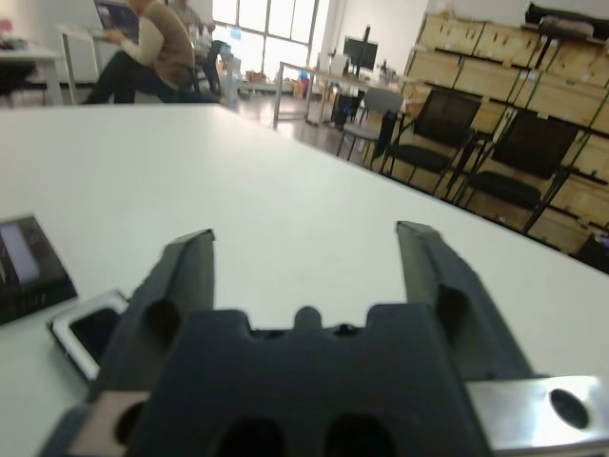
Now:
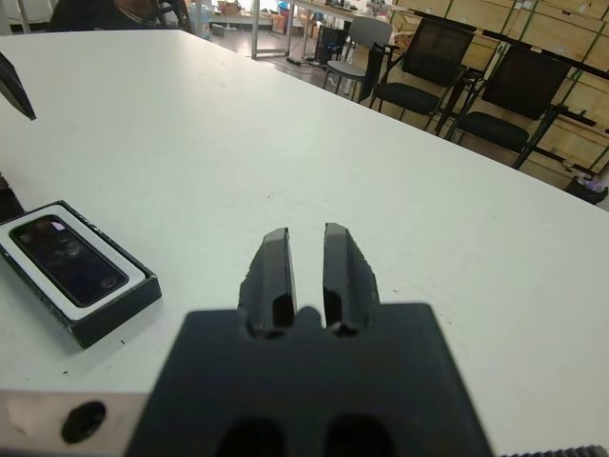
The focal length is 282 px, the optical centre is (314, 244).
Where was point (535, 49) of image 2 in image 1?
[541, 115]
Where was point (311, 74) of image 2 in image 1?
[327, 135]
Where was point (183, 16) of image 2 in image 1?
[215, 84]
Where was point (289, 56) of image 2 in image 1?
[308, 118]
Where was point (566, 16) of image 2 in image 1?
[570, 85]
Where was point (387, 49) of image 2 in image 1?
[399, 116]
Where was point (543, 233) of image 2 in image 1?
[573, 315]
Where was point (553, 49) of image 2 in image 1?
[559, 115]
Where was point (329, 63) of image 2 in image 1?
[345, 126]
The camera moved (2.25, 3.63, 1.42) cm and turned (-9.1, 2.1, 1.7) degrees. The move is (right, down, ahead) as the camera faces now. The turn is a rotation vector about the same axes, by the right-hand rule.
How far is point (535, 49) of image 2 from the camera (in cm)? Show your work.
Match in image 1: (541, 115)
Lens distortion: small
Without the rotation = (541, 115) rotated by (9.1, -2.1, -1.7) degrees = (540, 54)
Shift in x = 540 - 535 = 5 px, too small to triangulate
Depth ≈ 158.0 cm
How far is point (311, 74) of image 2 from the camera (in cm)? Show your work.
Match in image 1: (327, 135)
Lens distortion: small
Without the rotation = (327, 135) rotated by (9.1, -2.1, -1.7) degrees = (313, 80)
Shift in y = 80 - 74 = 6 px, too small to triangulate
Depth ≈ 276.5 cm
